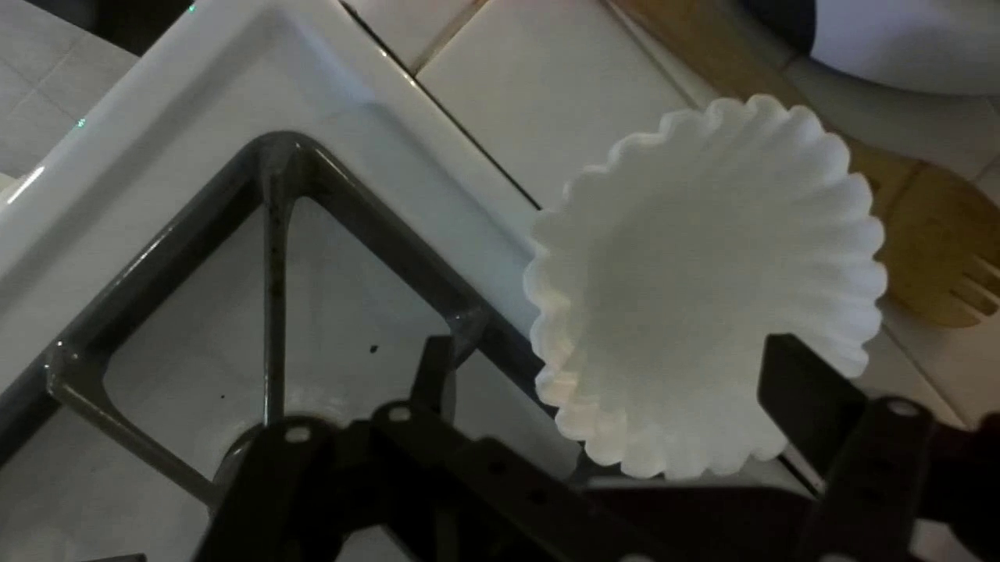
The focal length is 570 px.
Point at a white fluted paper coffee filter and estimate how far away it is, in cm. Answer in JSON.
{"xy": [702, 264], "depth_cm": 27.1}
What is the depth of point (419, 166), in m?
0.25
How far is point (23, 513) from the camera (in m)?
0.26
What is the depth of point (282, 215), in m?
0.22
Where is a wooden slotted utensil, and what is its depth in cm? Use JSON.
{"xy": [937, 242], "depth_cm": 28.2}
